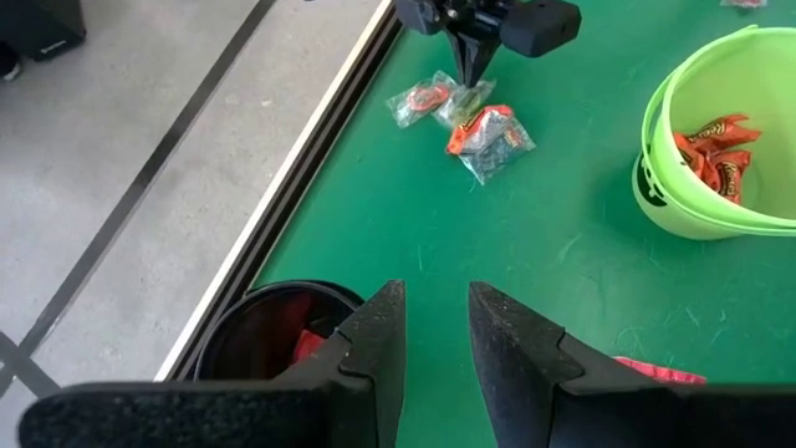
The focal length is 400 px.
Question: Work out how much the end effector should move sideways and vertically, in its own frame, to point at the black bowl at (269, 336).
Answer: left 0.130 m, down 0.160 m

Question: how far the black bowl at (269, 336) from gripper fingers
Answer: approx 0.295 m

